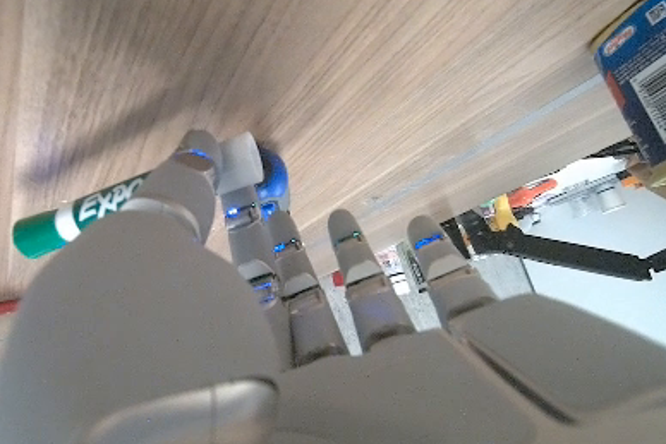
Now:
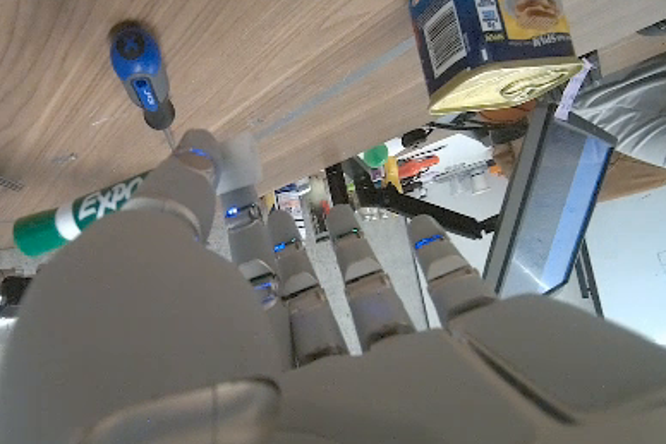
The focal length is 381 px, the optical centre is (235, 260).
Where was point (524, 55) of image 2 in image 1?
out of view
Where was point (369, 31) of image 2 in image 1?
[529, 91]
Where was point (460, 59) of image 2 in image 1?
out of view
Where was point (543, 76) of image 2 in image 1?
out of view
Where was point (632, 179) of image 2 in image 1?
out of view
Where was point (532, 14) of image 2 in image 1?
out of view
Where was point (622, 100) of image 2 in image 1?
out of view
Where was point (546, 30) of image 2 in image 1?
out of view
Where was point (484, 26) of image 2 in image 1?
out of view
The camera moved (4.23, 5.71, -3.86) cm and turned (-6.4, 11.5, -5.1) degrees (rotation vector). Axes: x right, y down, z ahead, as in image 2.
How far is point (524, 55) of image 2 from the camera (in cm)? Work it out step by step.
Match in image 1: out of view, so can't triangulate
Depth ≈ 24.7 cm
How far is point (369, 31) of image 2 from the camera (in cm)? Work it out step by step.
Match in image 1: (529, 91)
Lens distortion: small, but non-square pixels can throw off triangulation
Depth ≈ 32.1 cm
